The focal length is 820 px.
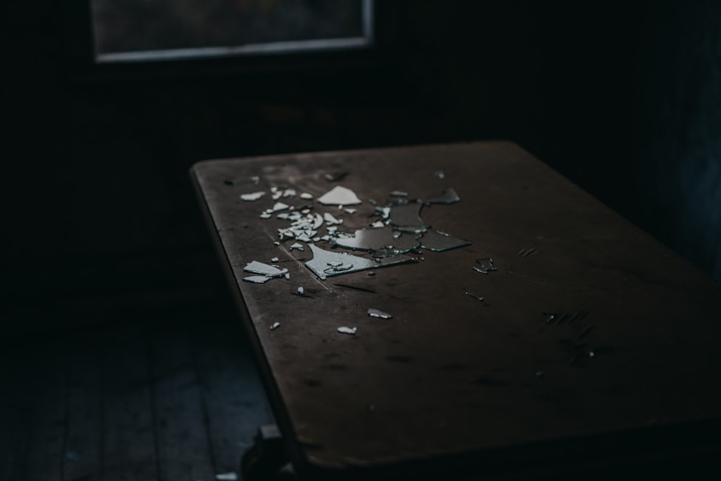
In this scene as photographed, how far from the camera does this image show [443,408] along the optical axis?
1100 mm

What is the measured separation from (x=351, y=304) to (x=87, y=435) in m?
1.23

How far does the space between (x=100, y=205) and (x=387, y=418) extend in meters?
2.06

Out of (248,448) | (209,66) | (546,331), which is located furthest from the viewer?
(209,66)

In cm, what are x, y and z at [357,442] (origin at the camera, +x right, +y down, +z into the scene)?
(0, 25, 103)

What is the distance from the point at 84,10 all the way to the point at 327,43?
2.68ft

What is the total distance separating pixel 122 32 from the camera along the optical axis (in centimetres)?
839

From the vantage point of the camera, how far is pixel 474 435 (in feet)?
3.42

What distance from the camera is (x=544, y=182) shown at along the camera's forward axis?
79.4 inches

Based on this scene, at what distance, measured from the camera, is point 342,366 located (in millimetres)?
1201

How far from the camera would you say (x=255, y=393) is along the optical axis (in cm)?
251

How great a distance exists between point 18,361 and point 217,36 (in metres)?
6.01

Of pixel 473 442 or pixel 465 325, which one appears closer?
pixel 473 442

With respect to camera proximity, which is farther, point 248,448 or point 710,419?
point 248,448

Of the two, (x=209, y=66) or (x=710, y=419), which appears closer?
(x=710, y=419)

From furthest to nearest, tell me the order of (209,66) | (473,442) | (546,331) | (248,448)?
(209,66), (248,448), (546,331), (473,442)

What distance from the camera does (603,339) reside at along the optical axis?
50.2 inches

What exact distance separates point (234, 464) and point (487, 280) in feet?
3.41

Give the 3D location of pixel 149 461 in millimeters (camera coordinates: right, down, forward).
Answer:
(-557, 582, 2169)

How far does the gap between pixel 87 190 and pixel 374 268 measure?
1.66 metres

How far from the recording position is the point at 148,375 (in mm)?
2591

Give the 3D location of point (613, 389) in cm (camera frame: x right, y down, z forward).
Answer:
(35, 21, 114)

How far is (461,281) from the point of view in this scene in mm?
1469
